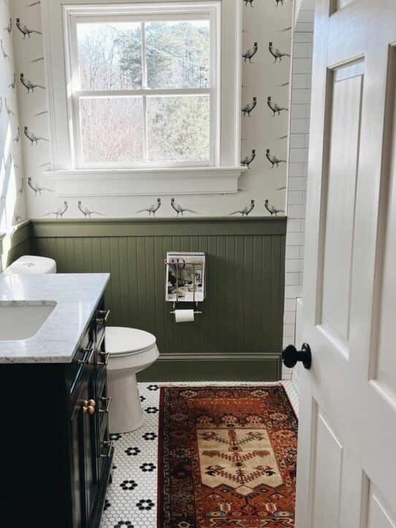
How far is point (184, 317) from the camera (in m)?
3.391
